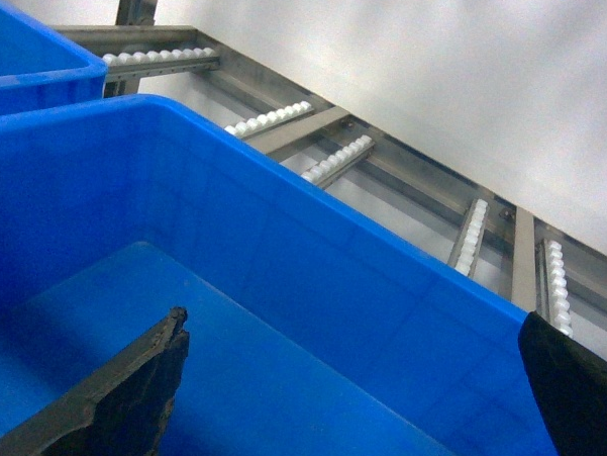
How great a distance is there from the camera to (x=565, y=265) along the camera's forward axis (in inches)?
32.59

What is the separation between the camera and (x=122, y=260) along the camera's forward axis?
1.298 ft

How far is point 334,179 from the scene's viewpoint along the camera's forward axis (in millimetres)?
782

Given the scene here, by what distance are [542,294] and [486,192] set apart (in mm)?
260

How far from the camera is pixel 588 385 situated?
0.075 metres

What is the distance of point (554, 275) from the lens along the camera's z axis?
71.8 cm

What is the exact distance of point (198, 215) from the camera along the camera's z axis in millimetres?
373

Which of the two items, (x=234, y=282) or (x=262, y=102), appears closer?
(x=234, y=282)

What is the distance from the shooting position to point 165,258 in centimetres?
41.4

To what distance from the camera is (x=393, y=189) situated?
0.920 m

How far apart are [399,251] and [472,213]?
0.577m

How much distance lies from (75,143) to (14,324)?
0.151m

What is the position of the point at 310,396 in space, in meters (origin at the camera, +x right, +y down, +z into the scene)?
(0.006, 0.149, 0.354)

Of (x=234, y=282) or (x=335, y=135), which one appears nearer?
(x=234, y=282)

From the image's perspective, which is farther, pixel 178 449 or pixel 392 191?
pixel 392 191

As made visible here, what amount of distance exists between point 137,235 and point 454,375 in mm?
324

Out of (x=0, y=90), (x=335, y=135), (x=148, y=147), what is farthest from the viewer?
(x=335, y=135)

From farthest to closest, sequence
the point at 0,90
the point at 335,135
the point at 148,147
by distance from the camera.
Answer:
the point at 335,135, the point at 148,147, the point at 0,90

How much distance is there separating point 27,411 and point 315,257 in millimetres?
229

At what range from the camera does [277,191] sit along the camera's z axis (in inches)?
12.59

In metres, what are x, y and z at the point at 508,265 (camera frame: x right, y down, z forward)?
(0.347, 0.063, 0.668)

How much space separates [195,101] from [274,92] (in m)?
0.237

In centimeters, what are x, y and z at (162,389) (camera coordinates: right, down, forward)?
(-3.0, 3.4, 8.6)
